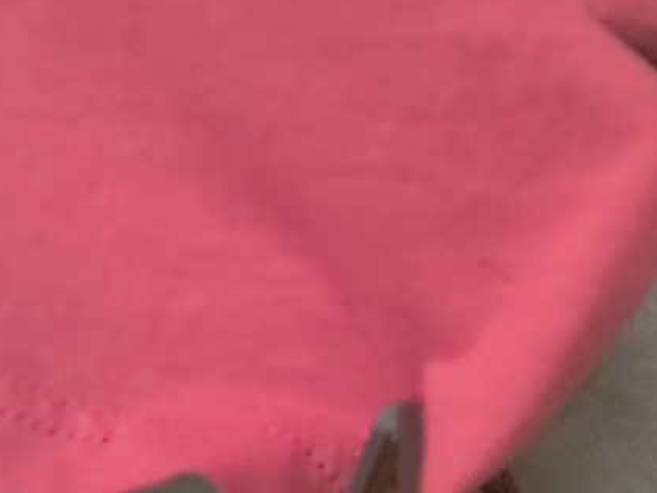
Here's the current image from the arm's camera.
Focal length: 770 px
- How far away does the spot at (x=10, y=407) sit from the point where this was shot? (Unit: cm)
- 11.0 centimetres
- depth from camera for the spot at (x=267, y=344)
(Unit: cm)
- 11.2 centimetres
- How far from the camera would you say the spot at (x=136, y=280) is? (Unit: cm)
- 11.7 centimetres
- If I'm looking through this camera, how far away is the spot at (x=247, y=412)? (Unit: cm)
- 10.5 centimetres
